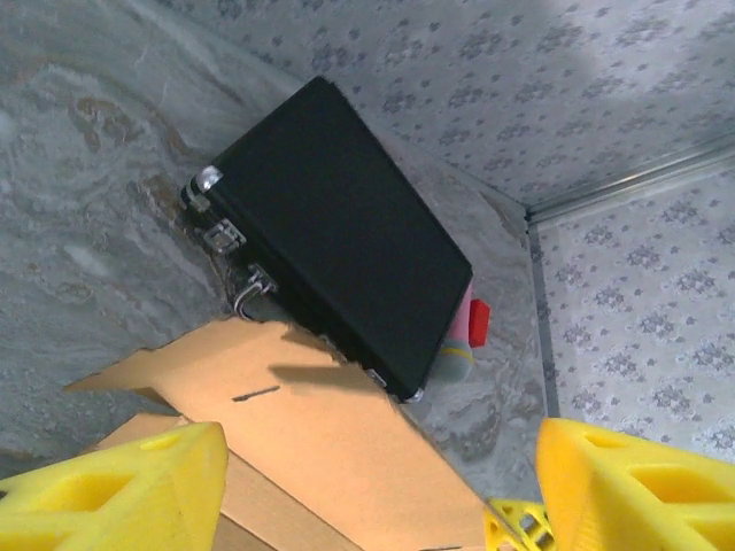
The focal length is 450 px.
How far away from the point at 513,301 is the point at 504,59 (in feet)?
1.24

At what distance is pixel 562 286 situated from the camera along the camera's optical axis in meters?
0.85

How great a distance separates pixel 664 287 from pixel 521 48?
45.9cm

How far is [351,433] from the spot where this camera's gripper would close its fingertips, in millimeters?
169

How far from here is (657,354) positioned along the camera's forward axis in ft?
2.32

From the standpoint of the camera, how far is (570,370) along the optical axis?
2.646 ft

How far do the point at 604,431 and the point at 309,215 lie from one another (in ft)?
1.16

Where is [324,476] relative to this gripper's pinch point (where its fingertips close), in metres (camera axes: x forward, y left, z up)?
(0.207, 0.034, -0.099)

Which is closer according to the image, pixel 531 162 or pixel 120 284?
pixel 120 284

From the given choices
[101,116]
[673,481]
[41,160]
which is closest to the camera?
[673,481]

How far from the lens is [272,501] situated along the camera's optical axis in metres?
0.33

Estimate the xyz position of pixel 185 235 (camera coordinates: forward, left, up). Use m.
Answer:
(0.395, 0.165, 0.035)

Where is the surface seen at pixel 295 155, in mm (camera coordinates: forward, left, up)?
(414, 71, 111)

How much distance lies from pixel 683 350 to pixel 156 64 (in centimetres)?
79.0

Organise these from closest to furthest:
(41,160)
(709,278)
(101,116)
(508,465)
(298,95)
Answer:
(41,160)
(101,116)
(298,95)
(508,465)
(709,278)

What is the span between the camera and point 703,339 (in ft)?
2.18

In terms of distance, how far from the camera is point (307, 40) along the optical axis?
0.50 metres

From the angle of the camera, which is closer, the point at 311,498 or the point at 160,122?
the point at 311,498

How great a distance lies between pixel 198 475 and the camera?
80 millimetres

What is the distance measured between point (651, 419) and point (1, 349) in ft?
2.65

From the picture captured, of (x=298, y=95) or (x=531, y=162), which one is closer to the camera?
(x=298, y=95)

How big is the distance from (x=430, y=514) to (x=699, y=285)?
61.4 centimetres

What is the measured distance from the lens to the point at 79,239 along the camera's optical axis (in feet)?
1.11

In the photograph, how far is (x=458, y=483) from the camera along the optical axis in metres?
0.27

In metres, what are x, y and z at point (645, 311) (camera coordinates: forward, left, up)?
(0.733, -0.448, -0.058)

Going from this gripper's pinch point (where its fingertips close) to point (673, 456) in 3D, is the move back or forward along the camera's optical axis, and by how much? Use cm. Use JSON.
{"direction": "back", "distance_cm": 2.2}

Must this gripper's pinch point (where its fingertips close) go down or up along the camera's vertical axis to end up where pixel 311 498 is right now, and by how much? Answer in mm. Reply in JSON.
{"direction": "down", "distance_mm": 128}
